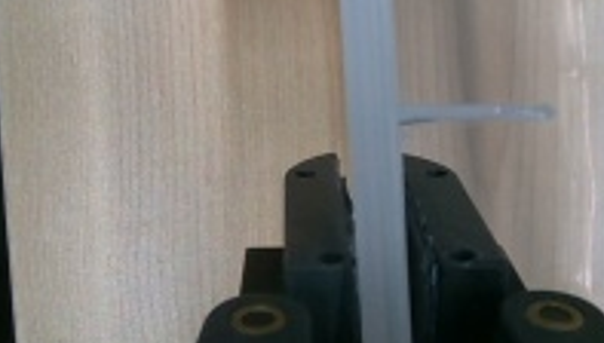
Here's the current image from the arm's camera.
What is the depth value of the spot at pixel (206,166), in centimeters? 16.6 centimetres
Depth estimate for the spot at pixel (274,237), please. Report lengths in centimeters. 16.6 centimetres
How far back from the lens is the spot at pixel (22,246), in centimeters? 16.7 centimetres
